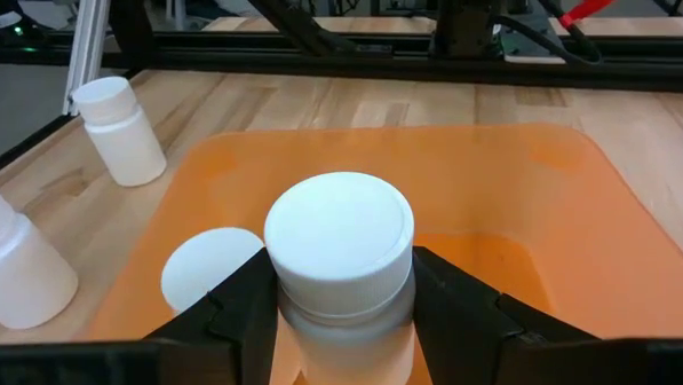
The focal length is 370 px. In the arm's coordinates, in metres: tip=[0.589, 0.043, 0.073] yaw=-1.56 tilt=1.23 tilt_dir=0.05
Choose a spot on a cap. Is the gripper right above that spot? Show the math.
Cap: at (341, 315)
Spot straight below the gripper: (350, 267)
Offset right in the image ≈ -0.003 m
Offset up in the image ≈ -0.014 m
Image right, in the arm's axes = (cos(yaw), sin(yaw)) = (cos(-1.56), sin(-1.56)) = (0.011, -1.000)
Image up, in the arm's axes = (-sin(yaw), cos(yaw)) = (1.000, 0.011)
Move = offset right × image right + offset up × image up = -0.003 × (0.011, -1.000) + (-0.014) × (1.000, 0.011) = (-0.014, 0.003) m
New position = tip + move = (0.589, 0.043) + (-0.014, 0.003) = (0.575, 0.046) m
Length of the move = √((-0.014)² + 0.003²) = 0.014 m
Lined up (within 0.02 m)? 0.014 < 0.02, so yes
